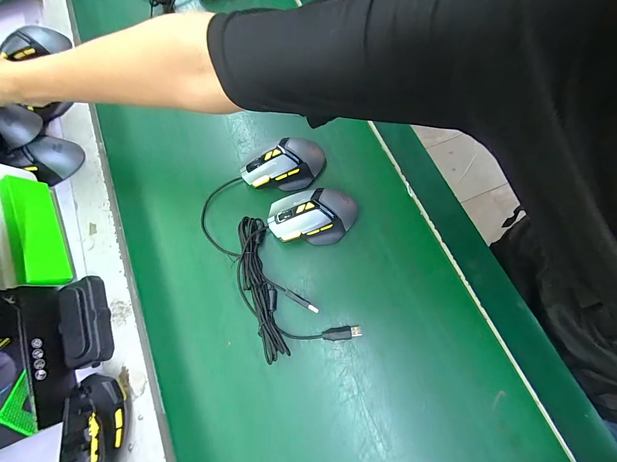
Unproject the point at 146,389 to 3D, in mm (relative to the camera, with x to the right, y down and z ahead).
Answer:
(-194, 190, 319)

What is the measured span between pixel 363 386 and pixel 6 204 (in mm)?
501

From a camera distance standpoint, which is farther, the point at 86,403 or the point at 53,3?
the point at 53,3

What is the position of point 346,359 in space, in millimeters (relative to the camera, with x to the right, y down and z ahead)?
(47, 157, 326)

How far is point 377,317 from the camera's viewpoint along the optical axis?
0.347m

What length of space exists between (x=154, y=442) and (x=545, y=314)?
1.694 ft

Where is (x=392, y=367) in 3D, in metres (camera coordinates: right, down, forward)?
(0.100, 0.164, 0.321)

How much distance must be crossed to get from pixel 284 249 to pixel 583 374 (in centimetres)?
40.7

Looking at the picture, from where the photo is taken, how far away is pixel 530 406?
0.301 metres

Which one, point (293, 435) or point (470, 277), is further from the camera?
point (470, 277)

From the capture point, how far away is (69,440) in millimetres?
288

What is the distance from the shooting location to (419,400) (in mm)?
306

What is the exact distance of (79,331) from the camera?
32.3 centimetres

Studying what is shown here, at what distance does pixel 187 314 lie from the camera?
0.345 metres

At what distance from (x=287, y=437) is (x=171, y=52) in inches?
15.77

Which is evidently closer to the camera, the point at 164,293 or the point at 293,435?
the point at 293,435

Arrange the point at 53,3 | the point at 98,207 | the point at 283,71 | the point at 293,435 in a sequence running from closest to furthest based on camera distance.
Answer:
the point at 283,71 < the point at 293,435 < the point at 98,207 < the point at 53,3

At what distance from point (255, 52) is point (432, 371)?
37.4cm

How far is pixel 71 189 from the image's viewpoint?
40.0cm

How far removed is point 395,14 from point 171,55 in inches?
7.28

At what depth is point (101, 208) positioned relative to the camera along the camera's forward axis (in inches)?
15.32

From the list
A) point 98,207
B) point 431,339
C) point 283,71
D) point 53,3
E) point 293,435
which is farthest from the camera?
point 53,3

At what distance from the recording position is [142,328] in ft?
1.117
